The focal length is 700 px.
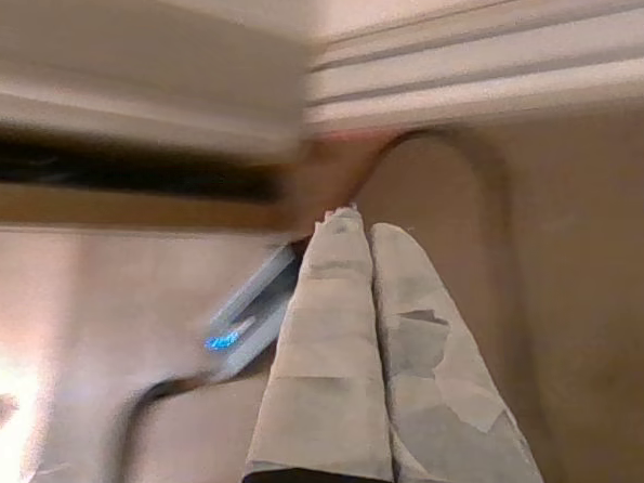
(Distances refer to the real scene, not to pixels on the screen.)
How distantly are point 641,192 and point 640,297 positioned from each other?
10.0 centimetres

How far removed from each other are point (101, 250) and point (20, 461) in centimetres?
75.8

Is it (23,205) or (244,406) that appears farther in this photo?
(244,406)

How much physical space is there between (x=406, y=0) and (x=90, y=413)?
1.144 meters

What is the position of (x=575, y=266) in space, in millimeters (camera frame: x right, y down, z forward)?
(258, 27, 716)

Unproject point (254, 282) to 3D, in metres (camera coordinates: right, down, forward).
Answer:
(-0.098, 0.060, 1.005)

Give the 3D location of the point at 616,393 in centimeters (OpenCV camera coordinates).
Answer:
(28.8, 15.0, 68.2)

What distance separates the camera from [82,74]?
2.177 ft

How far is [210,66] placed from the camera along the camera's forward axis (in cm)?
75.8

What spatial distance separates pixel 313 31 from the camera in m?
0.842

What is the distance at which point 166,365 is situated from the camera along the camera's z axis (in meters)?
1.268

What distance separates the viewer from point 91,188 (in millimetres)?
814

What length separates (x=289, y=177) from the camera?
3.300 ft

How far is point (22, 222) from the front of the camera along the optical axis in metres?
0.742

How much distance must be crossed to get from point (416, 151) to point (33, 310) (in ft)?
4.133

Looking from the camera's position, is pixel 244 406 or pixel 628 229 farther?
pixel 244 406

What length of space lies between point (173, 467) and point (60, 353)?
0.531 meters

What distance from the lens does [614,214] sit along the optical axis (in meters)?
0.689

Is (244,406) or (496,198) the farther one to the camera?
(244,406)

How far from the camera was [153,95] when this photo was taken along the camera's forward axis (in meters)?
0.724

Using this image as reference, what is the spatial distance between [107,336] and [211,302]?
0.396 m
